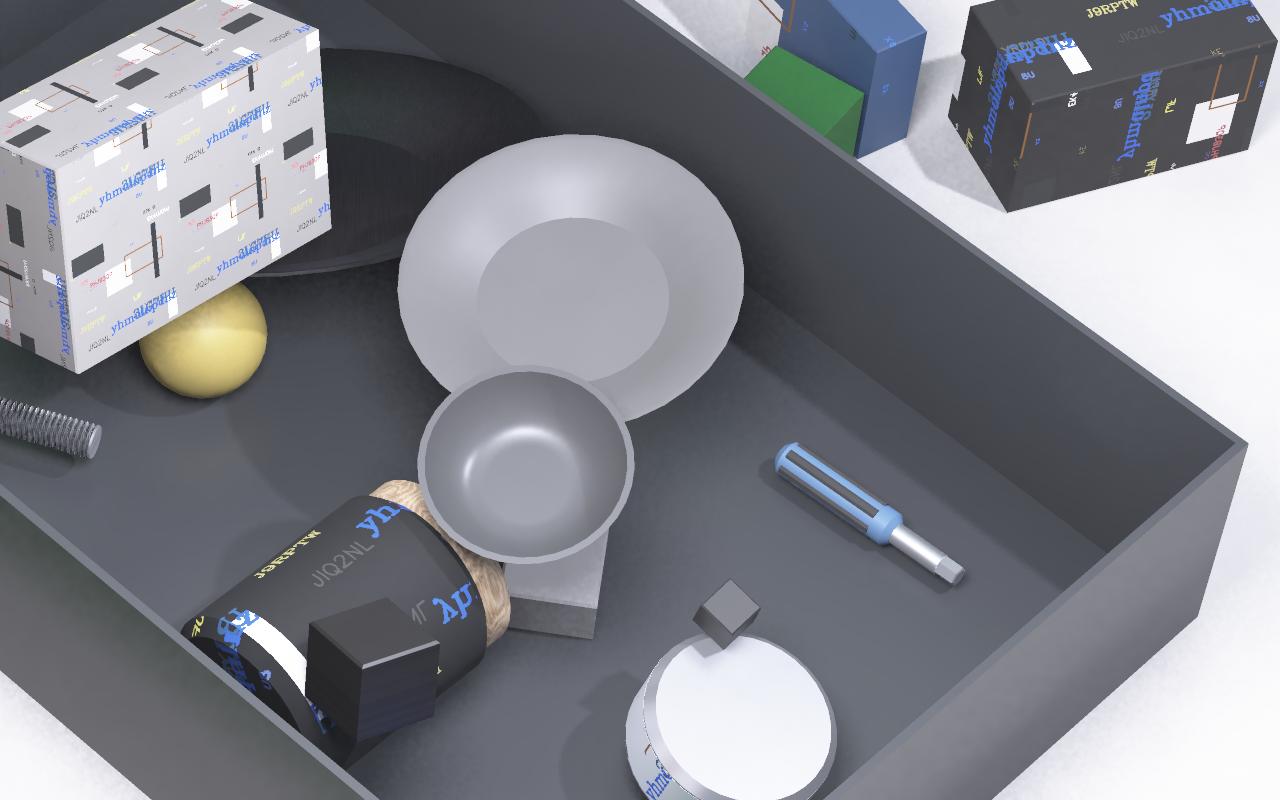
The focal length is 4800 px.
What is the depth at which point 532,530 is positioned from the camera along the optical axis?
200.1 centimetres

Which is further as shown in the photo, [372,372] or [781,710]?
[372,372]

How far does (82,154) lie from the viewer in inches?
77.01

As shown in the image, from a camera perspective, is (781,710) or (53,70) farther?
(53,70)

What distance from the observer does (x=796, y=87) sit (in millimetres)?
2232

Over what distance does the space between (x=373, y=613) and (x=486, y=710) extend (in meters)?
0.128

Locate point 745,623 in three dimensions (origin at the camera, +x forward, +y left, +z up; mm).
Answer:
(1999, -44, -93)

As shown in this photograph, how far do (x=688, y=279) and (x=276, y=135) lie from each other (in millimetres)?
188

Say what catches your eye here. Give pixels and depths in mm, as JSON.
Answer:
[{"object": "box", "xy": [851, 54], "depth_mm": 2239}, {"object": "bowl", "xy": [525, 464], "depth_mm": 2013}]

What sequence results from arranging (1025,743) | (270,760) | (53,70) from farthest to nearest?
1. (53,70)
2. (1025,743)
3. (270,760)

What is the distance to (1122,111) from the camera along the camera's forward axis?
2.236 meters

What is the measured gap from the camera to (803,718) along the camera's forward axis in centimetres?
200.6

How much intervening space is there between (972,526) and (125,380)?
383 millimetres

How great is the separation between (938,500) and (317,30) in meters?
0.351

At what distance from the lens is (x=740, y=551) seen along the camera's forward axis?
6.924ft

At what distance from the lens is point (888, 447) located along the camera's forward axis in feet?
7.076

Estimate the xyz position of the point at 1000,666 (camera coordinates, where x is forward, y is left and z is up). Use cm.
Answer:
(194.3, -14.6, -10.8)

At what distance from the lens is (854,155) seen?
2.274 metres
